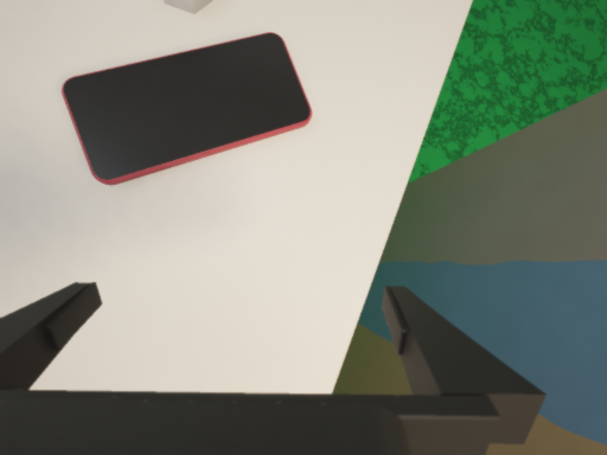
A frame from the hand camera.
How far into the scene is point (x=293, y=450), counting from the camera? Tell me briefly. Its depth is about 5.9 cm.
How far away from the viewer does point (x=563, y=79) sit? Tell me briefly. About 132.5 cm from the camera.
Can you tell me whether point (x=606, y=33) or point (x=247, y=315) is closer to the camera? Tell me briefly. Point (x=247, y=315), I think.
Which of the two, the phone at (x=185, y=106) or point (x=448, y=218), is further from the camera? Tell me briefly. Point (x=448, y=218), I'd say.
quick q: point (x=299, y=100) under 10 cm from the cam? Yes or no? no
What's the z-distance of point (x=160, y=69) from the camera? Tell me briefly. Point (x=160, y=69) sits about 22.5 cm away.
